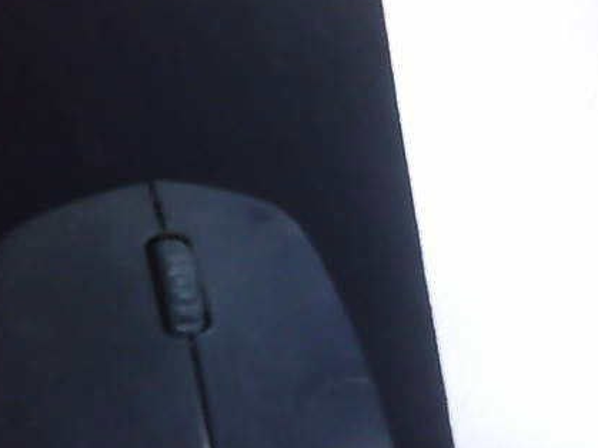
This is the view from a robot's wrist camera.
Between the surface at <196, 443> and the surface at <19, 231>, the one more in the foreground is the surface at <196, 443>.
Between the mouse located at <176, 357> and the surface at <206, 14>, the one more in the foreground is the mouse located at <176, 357>.
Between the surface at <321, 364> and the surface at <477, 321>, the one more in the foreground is the surface at <321, 364>.
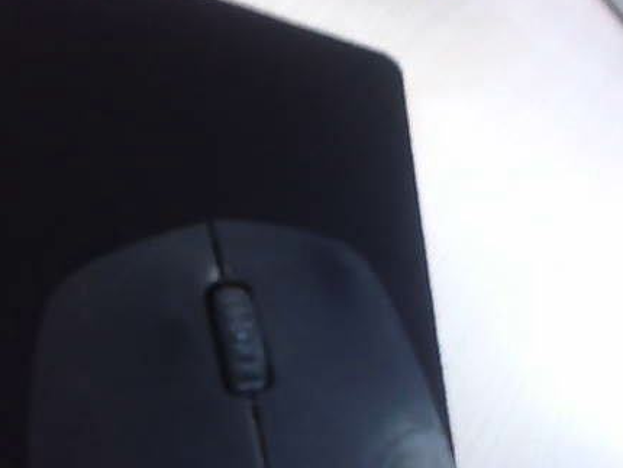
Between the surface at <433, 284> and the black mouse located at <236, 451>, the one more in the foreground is the black mouse located at <236, 451>.
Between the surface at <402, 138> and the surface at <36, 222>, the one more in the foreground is the surface at <36, 222>.
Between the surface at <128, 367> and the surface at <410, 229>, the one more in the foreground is the surface at <128, 367>.
